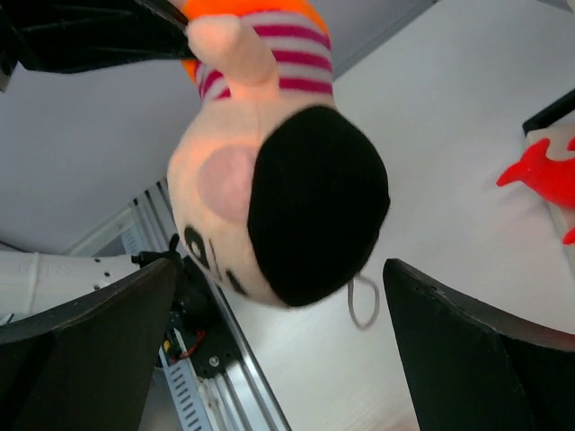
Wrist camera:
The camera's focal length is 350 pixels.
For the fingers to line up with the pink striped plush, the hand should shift 10 mm right.
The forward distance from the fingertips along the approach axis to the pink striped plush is 82 mm.
